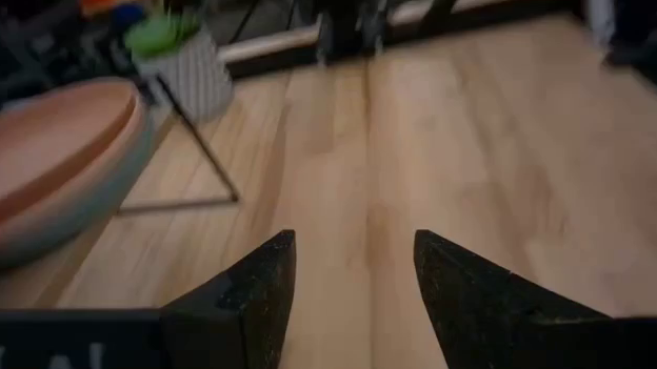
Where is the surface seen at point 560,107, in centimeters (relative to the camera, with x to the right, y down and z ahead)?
(27.9, -9.2, 40.6)

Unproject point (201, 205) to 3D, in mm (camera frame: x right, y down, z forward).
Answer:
(-166, 28, 446)

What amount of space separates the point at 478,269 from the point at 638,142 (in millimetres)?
392

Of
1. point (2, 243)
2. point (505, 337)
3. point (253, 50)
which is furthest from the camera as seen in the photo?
point (253, 50)

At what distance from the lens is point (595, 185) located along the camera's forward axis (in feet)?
1.045

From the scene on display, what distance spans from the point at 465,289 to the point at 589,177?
0.338m

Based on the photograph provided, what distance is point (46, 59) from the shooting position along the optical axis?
299.7 centimetres

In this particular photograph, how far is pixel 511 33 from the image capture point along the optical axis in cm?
55.9

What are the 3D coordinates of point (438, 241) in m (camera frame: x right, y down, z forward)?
(0.031, 0.016, 0.095)

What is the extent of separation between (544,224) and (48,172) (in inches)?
14.83

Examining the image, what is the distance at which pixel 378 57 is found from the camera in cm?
61.0

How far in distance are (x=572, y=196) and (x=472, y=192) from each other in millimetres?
88

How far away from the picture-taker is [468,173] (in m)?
0.370

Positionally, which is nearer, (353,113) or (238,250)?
(238,250)

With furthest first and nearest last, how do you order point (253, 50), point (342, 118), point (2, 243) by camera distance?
point (253, 50) → point (342, 118) → point (2, 243)

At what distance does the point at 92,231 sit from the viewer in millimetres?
231

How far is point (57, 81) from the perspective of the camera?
3060 mm

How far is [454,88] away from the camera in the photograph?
48.9 cm

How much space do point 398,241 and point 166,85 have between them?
266mm

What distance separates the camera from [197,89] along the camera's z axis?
0.574 meters

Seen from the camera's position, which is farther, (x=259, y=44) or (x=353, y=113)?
(x=259, y=44)

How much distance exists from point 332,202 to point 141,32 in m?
0.412
